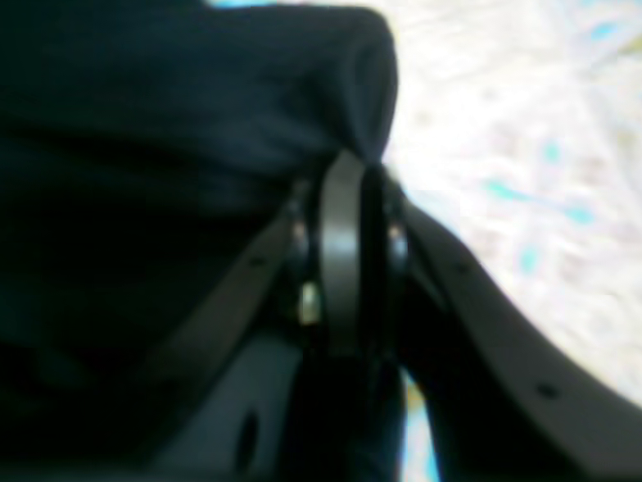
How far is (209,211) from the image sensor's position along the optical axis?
0.14 meters

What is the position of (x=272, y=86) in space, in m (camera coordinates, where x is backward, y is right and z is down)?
(-0.143, -0.015, -0.049)

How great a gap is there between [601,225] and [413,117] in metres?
0.10

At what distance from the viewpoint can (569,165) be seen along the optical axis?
0.608 ft

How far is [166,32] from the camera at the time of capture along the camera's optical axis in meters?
0.14

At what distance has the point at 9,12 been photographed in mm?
134

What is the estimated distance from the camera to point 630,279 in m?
0.19

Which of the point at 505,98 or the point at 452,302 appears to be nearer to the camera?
the point at 452,302

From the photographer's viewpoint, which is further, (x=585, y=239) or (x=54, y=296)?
(x=585, y=239)

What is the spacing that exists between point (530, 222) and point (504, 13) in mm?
90

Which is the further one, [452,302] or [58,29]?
[58,29]

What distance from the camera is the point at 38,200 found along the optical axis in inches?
5.18

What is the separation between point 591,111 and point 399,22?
0.10 metres

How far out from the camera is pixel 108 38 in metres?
0.14

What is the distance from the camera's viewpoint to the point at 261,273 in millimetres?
84

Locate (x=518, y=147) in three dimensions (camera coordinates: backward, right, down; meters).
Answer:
(-0.181, 0.083, -0.039)

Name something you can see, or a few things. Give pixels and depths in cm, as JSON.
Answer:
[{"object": "T-shirt", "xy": [78, 134], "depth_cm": 13.3}]

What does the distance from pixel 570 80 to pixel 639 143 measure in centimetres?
4.5
